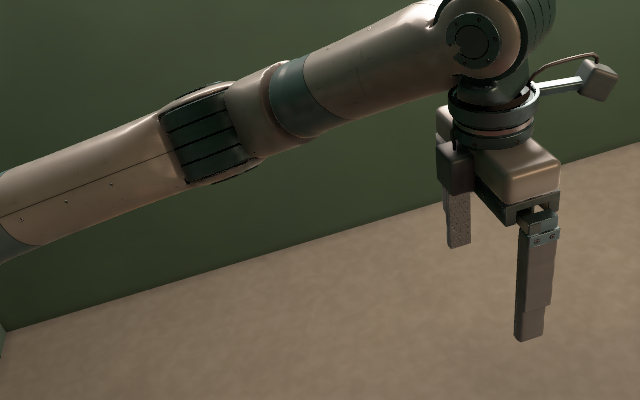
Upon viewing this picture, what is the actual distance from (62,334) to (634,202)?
2.18 meters

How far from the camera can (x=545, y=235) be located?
17.74 inches

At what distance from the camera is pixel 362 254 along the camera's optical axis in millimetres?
2246

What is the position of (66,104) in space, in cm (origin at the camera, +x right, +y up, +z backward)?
(-78.0, 29.4, -182.1)

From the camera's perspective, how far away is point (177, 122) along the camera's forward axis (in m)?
0.62

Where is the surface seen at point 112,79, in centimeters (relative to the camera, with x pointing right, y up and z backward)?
(-63.7, 37.0, -181.7)

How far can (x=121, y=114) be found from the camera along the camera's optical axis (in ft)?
6.18

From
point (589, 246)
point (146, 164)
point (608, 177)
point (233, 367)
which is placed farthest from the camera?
point (608, 177)

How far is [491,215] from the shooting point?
230.8cm

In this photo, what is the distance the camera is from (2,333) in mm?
2183

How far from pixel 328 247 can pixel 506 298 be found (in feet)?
2.29

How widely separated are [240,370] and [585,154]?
5.498 feet

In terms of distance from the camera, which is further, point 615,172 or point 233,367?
point 615,172

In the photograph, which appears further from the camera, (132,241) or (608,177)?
(608,177)

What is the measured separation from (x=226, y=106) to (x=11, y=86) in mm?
1419

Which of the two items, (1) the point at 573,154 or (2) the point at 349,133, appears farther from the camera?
(1) the point at 573,154

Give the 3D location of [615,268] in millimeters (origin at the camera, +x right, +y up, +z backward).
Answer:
(991, -230, -1985)

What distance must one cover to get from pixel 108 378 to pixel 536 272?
5.904ft

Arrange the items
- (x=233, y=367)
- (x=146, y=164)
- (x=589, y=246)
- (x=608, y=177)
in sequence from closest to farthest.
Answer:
1. (x=146, y=164)
2. (x=233, y=367)
3. (x=589, y=246)
4. (x=608, y=177)

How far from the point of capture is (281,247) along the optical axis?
234.1cm

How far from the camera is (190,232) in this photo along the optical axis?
86.25 inches

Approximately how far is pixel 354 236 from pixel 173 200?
713 millimetres

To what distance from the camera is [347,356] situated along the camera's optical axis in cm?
186.9
